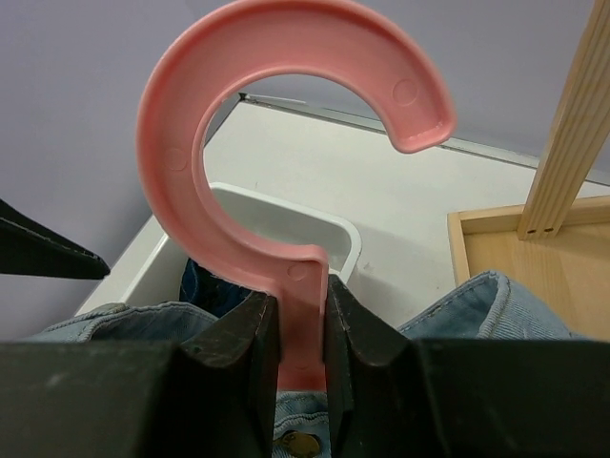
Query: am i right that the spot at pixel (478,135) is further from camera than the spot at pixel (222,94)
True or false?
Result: True.
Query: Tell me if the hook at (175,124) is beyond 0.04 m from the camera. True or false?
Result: True.
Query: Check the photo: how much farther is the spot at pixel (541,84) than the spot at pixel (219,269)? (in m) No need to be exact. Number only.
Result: 0.41
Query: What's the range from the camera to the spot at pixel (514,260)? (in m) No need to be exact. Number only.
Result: 0.52
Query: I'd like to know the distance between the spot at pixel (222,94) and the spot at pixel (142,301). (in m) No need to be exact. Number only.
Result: 0.49
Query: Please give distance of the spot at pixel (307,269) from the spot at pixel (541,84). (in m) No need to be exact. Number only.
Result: 0.56
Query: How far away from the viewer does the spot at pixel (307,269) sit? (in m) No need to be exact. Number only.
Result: 0.11
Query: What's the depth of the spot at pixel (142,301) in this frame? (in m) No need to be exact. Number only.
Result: 0.51
